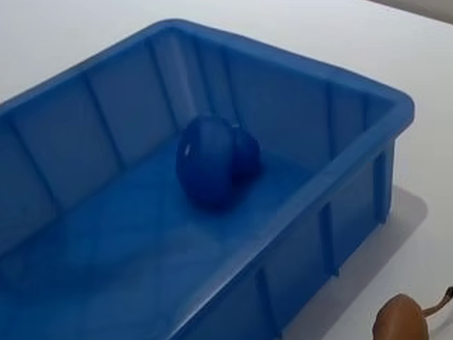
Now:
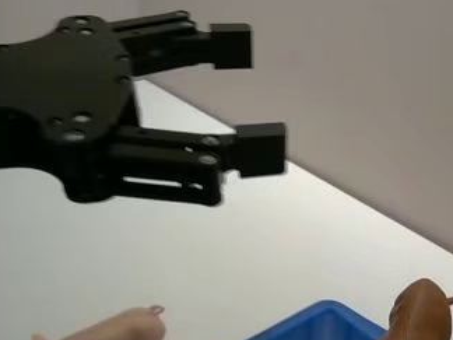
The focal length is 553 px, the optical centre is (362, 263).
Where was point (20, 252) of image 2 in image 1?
out of view
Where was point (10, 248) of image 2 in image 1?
out of view
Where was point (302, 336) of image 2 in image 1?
[145, 63]
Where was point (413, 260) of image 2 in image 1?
[292, 4]
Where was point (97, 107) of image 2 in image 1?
out of view
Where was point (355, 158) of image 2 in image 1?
out of view
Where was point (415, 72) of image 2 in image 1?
out of view
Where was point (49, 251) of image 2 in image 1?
out of view
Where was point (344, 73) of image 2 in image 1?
out of view
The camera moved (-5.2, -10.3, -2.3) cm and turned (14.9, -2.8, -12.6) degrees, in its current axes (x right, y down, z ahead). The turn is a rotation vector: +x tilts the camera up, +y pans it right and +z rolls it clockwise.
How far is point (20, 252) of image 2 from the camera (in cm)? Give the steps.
Same point in image 1: out of view, so can't triangulate
Estimated depth: about 50.0 cm
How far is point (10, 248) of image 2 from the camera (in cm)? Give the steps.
Same point in image 1: out of view, so can't triangulate
Estimated depth: about 50.4 cm
